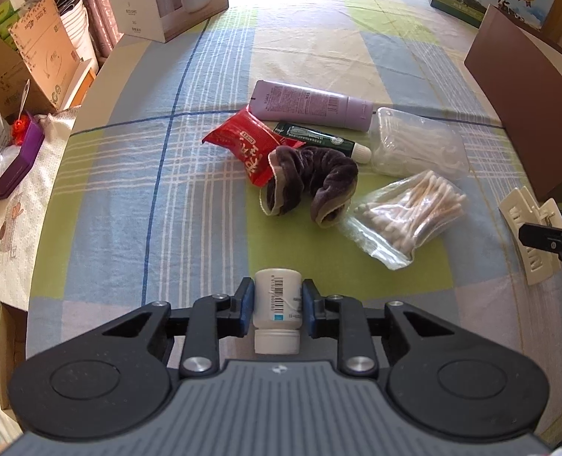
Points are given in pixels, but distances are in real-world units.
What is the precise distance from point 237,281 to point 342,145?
131 mm

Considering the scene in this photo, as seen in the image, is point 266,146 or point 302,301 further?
point 266,146

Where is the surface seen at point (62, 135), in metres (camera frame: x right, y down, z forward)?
(-0.624, -0.258, 0.576)

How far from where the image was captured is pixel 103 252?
18.0 cm

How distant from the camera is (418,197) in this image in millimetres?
171

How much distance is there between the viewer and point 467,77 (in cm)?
28.8

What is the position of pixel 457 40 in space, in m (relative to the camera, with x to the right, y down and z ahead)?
(0.321, -0.335, 0.338)

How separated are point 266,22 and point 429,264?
36.4 centimetres

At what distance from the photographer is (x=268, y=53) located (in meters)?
0.276

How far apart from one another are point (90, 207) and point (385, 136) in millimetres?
250

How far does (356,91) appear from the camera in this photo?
25.4 centimetres

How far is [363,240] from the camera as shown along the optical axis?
0.161 metres

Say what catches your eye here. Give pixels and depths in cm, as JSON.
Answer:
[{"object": "small white bottle", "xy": [277, 308], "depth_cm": 13.6}, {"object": "purple tube", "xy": [310, 104], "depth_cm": 22.1}, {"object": "checked worktop", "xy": [143, 189], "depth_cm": 20.3}]

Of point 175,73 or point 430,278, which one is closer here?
point 430,278

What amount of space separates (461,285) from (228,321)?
0.570 feet

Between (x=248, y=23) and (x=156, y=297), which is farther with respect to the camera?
(x=248, y=23)

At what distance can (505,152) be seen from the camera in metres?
0.237

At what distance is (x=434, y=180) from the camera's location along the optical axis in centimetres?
18.0
